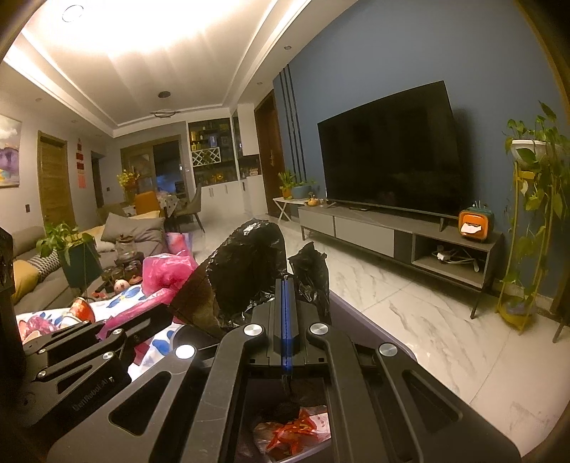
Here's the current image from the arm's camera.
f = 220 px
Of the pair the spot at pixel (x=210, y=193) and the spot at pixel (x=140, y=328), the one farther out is the spot at pixel (x=210, y=193).
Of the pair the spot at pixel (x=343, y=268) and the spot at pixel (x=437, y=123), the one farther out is the spot at pixel (x=343, y=268).
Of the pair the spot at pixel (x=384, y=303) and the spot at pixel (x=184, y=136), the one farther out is the spot at pixel (x=184, y=136).
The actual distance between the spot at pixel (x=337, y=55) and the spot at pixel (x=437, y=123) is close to 4.5 ft.
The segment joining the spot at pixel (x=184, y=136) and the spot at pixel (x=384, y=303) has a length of 16.5 ft.
